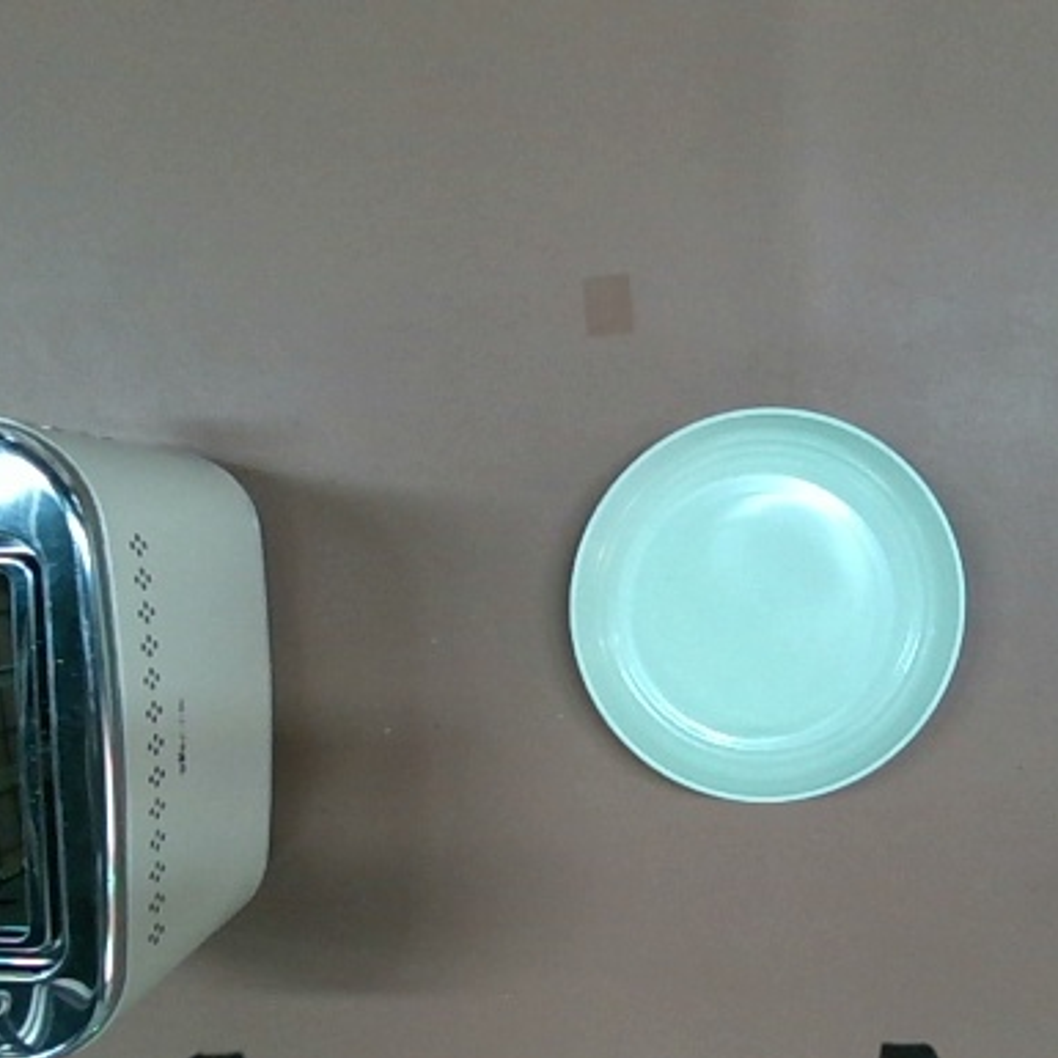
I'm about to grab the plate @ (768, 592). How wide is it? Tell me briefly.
The real width of the plate @ (768, 592) is roughly 7.8 inches.
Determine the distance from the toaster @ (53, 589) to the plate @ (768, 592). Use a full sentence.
distance from the toaster @ (53, 589) to the plate @ (768, 592) is roughly 12.8 inches
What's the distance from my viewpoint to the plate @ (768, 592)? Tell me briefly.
The depth at the plate @ (768, 592) is 21.6 inches.
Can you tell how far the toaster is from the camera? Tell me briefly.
The depth at the toaster is 14.9 inches.
